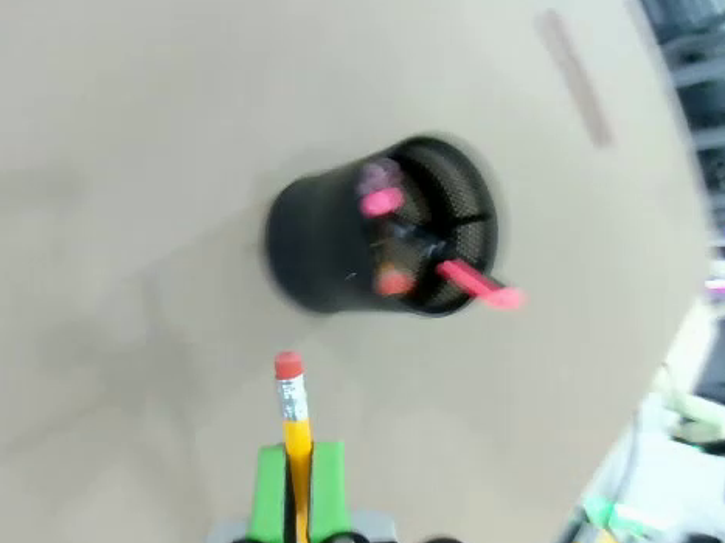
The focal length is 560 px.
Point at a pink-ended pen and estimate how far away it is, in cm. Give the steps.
Location: (506, 298)
Edges: (438, 263), (521, 306)
Span in the image = √((521 - 438)² + (306 - 263)²) = 93 px
Actual span ≈ 4.4 cm
Distance from the camera = focal length · actual span / span in the image = 560 · 4.4 / 93 = 26.5 cm
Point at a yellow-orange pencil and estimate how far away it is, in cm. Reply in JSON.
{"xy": [289, 376], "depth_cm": 14.5}
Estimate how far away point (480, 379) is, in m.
0.398
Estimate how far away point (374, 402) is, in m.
0.355
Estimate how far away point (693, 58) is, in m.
1.839
